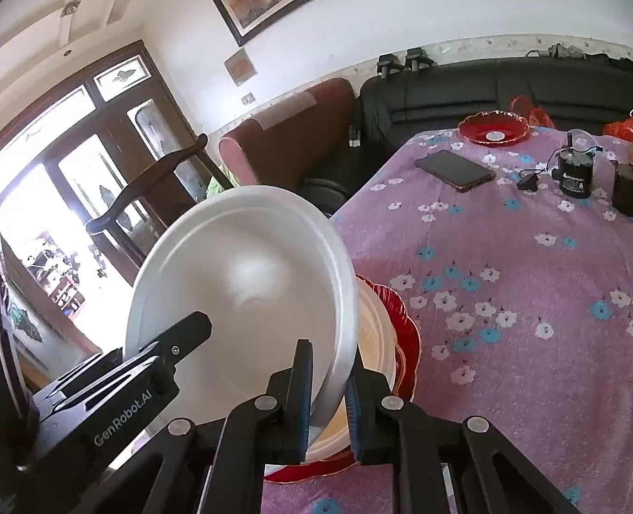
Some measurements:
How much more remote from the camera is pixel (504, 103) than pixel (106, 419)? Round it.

Approx. 90 cm.

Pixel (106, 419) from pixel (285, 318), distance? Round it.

Approx. 12 cm.

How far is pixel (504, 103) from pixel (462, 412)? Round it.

Approx. 140 cm.

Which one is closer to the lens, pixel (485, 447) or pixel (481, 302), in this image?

Pixel (485, 447).

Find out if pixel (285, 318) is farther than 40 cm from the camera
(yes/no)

No.

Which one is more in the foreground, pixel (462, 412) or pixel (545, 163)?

Pixel (462, 412).

